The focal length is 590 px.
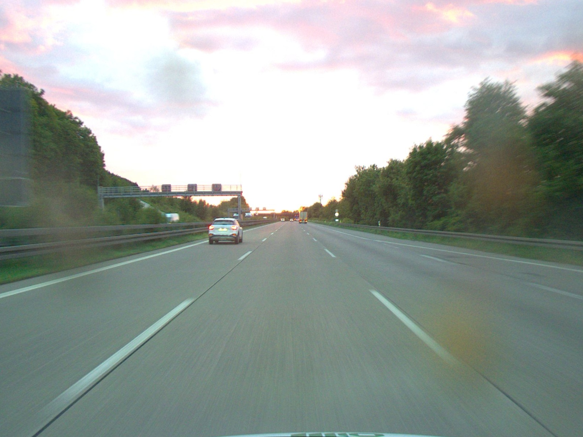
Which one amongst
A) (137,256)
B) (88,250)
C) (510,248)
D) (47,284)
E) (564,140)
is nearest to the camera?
(47,284)

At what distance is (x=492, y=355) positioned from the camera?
676 centimetres

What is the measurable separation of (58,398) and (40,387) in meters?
0.50

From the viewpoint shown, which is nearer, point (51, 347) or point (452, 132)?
point (51, 347)

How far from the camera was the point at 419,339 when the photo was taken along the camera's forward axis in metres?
7.56

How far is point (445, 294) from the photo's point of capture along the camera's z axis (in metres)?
12.4

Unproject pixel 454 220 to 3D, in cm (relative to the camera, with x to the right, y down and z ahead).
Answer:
(1286, 13, 4600)

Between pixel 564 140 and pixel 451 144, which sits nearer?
pixel 564 140

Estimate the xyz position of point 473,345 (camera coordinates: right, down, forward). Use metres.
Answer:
(2.28, 1.51, 7.30)

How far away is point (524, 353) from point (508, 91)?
47.1m

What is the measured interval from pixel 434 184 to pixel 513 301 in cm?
4743

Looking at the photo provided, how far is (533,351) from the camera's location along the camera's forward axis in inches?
275

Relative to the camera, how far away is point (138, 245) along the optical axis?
1135 inches

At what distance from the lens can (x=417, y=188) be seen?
63.7 metres

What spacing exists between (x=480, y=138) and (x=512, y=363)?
118 ft

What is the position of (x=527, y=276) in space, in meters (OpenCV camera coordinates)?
(6.50, 1.54, 16.08)

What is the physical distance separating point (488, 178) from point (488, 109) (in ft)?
30.4

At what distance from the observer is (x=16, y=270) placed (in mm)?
15522

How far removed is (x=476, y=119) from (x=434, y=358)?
44.7 metres

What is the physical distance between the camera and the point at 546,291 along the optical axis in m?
12.7

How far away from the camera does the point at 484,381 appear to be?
18.7 ft

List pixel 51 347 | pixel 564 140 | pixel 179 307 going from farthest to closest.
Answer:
pixel 564 140 > pixel 179 307 > pixel 51 347

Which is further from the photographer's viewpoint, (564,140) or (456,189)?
(456,189)
